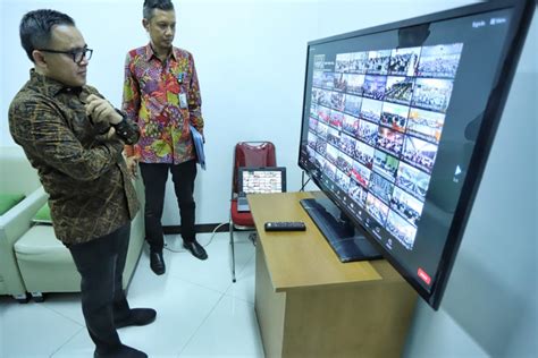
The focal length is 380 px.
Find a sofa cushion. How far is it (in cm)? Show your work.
Pixel: (41, 246)
Opposite edges: (15, 243), (69, 253)
Size in pixels = √((69 - 15)² + (253 - 243)²) = 55 px
Actual size ≈ 37.8 cm
Depth = focal length · actual size / size in pixels = 380 · 37.8 / 55 = 261.2 cm
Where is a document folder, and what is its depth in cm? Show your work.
Pixel: (199, 146)
Opposite edges: (192, 125), (203, 169)
Size in pixels = √((203 - 192)² + (169 - 125)²) = 45 px
Actual size ≈ 35.7 cm
Depth = focal length · actual size / size in pixels = 380 · 35.7 / 45 = 301.5 cm
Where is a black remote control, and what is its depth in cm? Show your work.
Pixel: (285, 226)
Opposite edges: (266, 226), (305, 227)
Size in pixels = √((305 - 266)² + (227 - 226)²) = 39 px
Actual size ≈ 20.4 cm
Depth = focal length · actual size / size in pixels = 380 · 20.4 / 39 = 198.8 cm
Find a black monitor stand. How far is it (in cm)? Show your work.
Pixel: (339, 231)
Opposite edges: (302, 199), (376, 258)
Size in pixels = √((376 - 302)² + (258 - 199)²) = 95 px
Actual size ≈ 47.4 cm
Depth = focal length · actual size / size in pixels = 380 · 47.4 / 95 = 189.6 cm
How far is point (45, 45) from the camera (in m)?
1.62
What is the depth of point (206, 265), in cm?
330.1
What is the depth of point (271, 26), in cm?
332.1
